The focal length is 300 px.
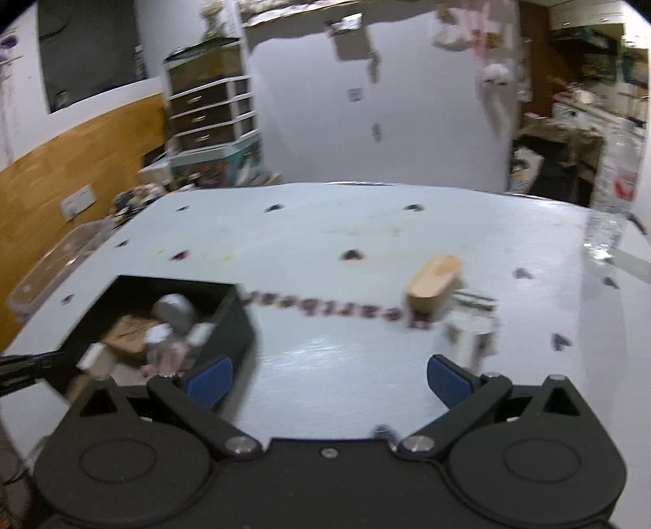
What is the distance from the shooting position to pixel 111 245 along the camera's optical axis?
0.547 meters

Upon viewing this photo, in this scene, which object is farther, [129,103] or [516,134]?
[129,103]

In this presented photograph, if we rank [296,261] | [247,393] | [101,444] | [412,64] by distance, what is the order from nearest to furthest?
[101,444] < [247,393] < [296,261] < [412,64]

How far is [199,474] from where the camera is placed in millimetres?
43

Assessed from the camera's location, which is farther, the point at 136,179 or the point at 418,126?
the point at 136,179

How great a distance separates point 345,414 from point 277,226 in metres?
0.340

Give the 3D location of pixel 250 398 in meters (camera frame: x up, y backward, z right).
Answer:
(-0.105, -0.253, -0.074)

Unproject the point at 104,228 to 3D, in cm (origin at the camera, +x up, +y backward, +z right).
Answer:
(14.4, -64.0, -61.4)

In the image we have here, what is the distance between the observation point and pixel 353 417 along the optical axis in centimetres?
23.1

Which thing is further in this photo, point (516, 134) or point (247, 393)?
point (516, 134)

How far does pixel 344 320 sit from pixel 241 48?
1322mm

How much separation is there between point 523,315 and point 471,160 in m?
1.037

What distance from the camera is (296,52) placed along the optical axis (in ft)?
3.225

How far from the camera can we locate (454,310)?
286 mm

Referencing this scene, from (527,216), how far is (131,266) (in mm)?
707

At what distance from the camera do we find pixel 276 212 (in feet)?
1.748

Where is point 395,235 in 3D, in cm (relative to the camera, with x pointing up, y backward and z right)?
(6.7, -43.0, 9.2)

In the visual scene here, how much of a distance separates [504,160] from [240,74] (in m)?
1.169

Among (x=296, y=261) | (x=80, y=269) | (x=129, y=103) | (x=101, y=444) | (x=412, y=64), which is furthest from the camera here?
(x=129, y=103)

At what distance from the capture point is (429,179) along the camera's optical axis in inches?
47.00

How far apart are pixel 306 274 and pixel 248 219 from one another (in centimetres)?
21.2

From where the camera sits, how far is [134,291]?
0.322 m

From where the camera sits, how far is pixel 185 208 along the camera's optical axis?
622mm
